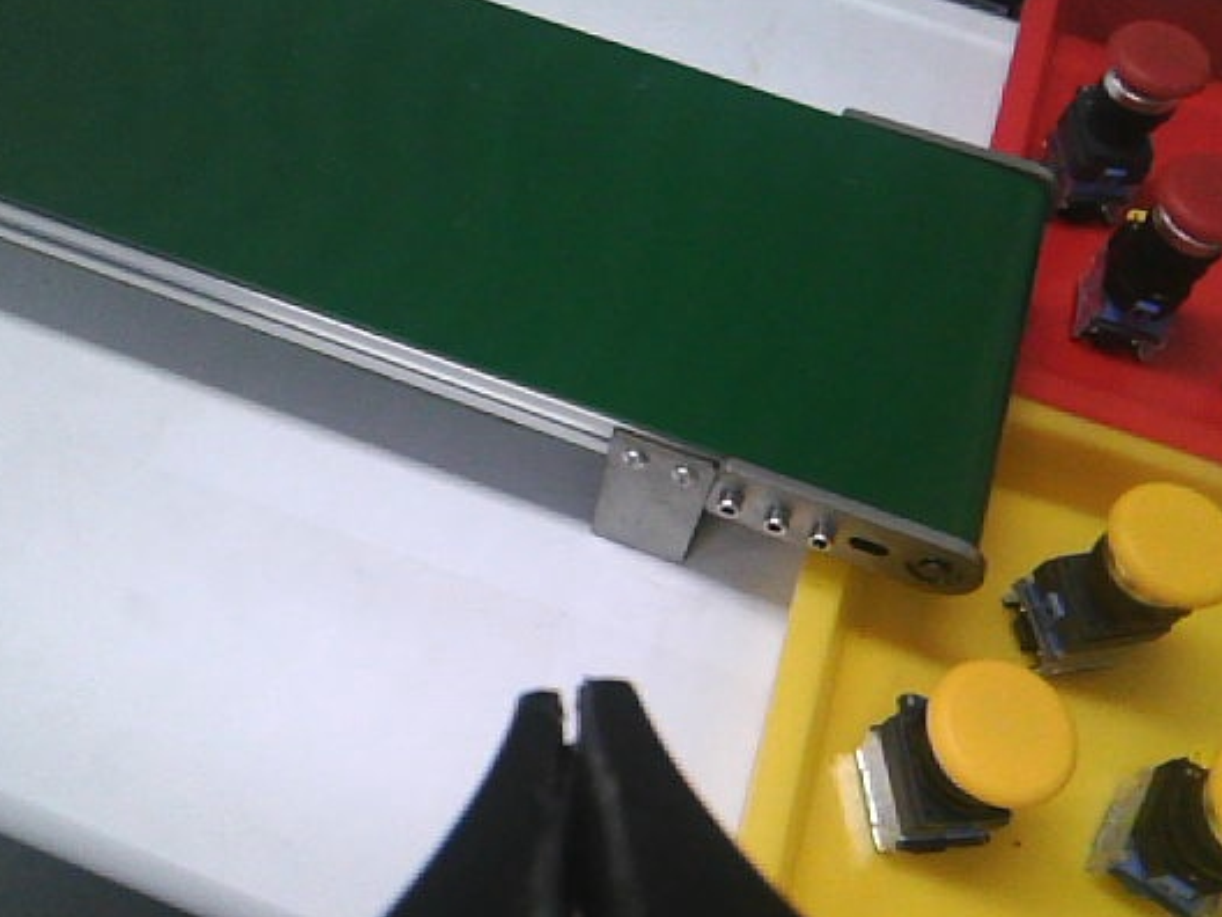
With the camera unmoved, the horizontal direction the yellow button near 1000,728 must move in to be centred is left.
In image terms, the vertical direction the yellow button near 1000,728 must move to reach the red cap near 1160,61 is up.
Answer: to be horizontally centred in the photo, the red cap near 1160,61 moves left.
